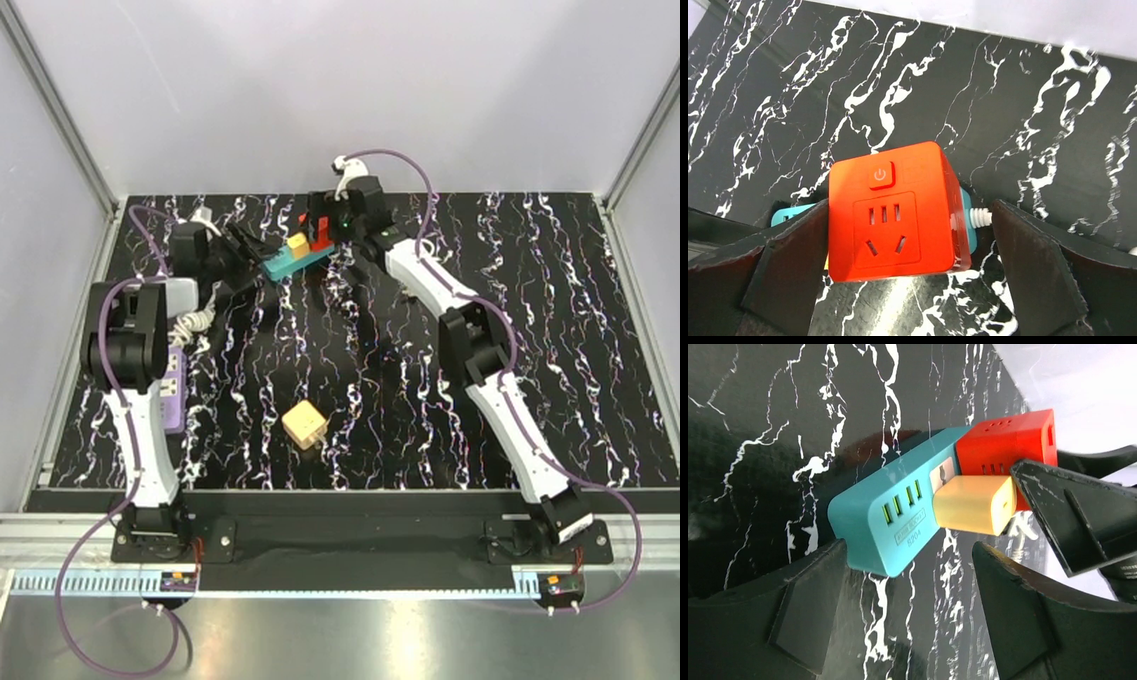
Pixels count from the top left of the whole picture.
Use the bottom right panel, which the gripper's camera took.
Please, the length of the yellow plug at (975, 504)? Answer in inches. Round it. Roughly 2 inches.
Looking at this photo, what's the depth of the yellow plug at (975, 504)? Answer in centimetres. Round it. Roughly 17 centimetres.
